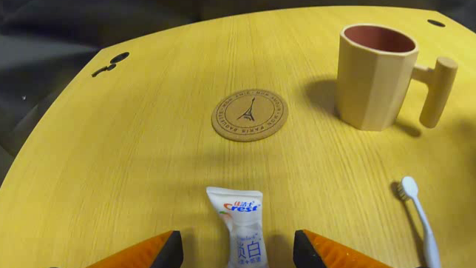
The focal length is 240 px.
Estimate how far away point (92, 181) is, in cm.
23.9
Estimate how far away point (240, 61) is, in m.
0.369
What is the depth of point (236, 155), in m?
0.236
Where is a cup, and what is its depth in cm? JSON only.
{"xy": [378, 67], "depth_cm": 16.3}
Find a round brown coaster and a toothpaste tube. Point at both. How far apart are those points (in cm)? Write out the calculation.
Round brown coaster: at (250, 115), depth ≈ 27.0 cm
Toothpaste tube: at (237, 205), depth ≈ 17.2 cm
Offset in the image plane ≈ 8.6 cm
Depth offset = 27.0 - 17.2 = 9.8 cm
Distance = √(offset in the image plane² + depth offset²) = √(8.6² + 9.8²) = 13.0 cm
